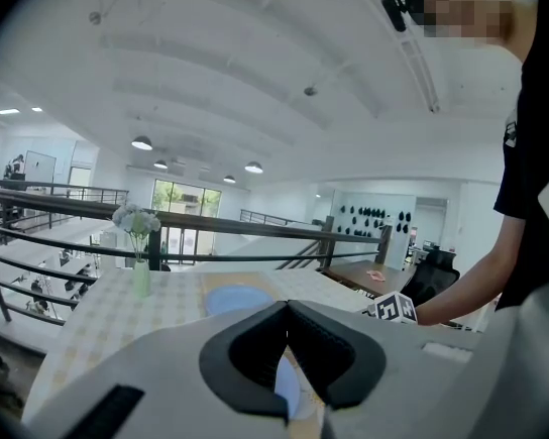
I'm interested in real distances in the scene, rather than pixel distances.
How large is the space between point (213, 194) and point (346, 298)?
531.8 centimetres

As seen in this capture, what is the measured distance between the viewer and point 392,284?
95.5 centimetres

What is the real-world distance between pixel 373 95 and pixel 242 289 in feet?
10.929

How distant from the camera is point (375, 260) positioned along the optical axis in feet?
7.040

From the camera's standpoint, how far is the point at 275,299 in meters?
0.601

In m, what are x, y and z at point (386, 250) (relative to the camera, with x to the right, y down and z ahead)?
(1.833, 0.513, 2.120)

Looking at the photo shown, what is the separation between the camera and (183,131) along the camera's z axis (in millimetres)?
3586

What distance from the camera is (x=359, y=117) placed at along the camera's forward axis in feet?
8.474

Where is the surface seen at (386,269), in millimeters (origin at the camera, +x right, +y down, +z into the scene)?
(1217, 554, 1380)

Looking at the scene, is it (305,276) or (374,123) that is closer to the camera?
(305,276)

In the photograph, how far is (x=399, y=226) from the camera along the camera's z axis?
3175 millimetres

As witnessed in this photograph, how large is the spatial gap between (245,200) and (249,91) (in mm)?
3417

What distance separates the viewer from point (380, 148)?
252.9 cm

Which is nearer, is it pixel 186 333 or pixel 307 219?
pixel 186 333

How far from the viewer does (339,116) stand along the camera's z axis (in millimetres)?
2760

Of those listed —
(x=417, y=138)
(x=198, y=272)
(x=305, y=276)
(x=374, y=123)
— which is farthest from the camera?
(x=374, y=123)

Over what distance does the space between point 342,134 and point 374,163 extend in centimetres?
107.0

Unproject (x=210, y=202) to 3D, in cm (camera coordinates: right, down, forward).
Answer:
(-223.8, -60.4, 517.3)

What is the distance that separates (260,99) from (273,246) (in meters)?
3.004

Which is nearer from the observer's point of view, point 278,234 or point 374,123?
point 278,234

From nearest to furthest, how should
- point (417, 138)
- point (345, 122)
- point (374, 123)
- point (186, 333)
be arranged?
point (186, 333), point (417, 138), point (374, 123), point (345, 122)

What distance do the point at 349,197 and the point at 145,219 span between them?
16.388 feet

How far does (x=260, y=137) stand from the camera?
3.971 m
